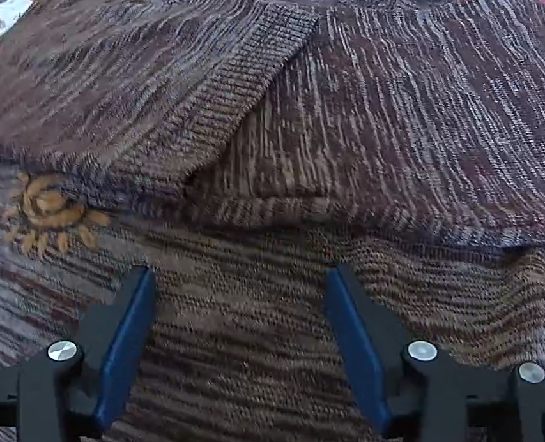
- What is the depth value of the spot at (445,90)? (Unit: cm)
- 17 centimeters.
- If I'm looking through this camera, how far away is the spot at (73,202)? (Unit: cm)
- 15 centimeters.
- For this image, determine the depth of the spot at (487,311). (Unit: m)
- 0.12 meters.
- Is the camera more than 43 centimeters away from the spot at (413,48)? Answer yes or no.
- No.
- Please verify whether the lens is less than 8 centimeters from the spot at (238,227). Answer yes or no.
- No.
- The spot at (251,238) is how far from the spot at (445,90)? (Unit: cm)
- 12 centimeters.
